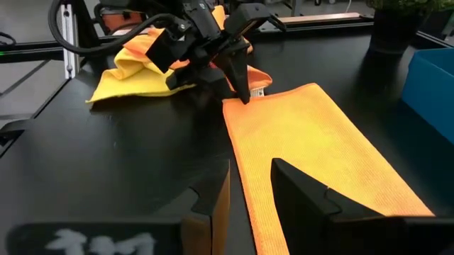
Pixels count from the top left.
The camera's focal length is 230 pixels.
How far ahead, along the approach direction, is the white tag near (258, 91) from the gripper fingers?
258 millimetres
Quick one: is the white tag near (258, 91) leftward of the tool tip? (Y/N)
N
